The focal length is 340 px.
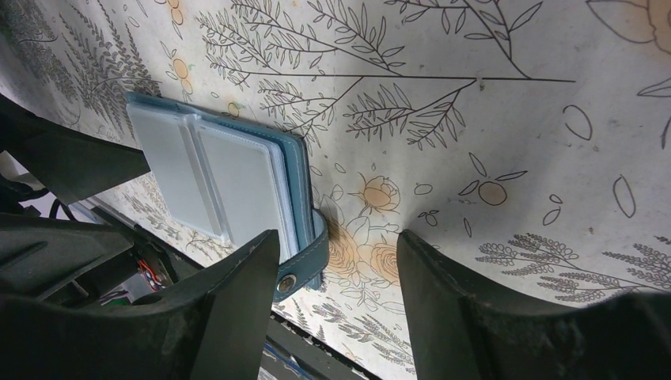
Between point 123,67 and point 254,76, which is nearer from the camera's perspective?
point 254,76

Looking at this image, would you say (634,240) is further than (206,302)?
Yes

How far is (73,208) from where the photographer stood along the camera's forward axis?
0.565 m

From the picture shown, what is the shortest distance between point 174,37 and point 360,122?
0.118 metres

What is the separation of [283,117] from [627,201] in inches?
5.10

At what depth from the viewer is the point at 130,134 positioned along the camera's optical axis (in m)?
0.282

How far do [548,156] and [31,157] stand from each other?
30.1 cm

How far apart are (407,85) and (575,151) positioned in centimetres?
5.3

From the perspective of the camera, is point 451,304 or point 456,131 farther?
point 456,131

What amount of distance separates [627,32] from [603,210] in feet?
0.156

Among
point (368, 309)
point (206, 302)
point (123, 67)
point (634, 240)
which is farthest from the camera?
point (123, 67)

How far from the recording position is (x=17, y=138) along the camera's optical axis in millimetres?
222

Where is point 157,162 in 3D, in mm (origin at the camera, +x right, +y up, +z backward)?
(-129, 22, -241)

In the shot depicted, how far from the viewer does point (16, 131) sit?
22.0cm

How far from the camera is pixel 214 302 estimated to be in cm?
7.5

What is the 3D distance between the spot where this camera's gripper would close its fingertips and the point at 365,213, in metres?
0.018

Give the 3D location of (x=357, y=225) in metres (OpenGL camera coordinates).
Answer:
(0.009, -0.015, -0.166)

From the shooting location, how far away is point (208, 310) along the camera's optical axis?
0.071 meters

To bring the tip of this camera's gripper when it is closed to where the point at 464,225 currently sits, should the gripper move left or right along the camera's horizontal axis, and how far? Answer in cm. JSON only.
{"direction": "right", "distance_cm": 4.8}

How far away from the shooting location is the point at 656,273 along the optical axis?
98 millimetres

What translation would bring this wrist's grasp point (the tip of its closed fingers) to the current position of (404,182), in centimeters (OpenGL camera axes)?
(2.7, 2.3, 1.3)

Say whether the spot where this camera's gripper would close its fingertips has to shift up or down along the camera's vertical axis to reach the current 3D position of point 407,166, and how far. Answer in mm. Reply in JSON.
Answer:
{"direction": "up", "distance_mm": 29}

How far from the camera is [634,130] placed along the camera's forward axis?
84mm

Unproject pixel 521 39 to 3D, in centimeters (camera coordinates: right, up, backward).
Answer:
(4.8, 4.1, -8.9)

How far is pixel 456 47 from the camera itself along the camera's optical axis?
0.326 ft

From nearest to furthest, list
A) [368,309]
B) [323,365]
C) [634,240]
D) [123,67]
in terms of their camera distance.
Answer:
[634,240]
[368,309]
[123,67]
[323,365]

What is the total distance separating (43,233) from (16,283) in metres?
0.033
